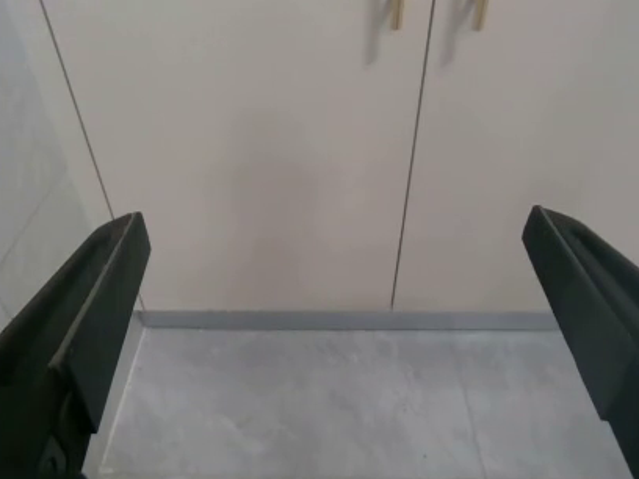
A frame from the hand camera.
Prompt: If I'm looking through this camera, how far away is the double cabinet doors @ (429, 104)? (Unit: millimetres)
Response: around 573 mm

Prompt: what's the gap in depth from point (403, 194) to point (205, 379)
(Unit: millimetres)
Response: around 172 mm

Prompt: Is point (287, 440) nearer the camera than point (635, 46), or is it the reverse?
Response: point (635, 46)

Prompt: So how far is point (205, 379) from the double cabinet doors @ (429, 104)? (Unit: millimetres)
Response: around 555 mm

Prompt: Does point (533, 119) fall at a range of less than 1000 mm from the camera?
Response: yes

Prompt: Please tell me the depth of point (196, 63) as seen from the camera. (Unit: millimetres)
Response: around 533 mm

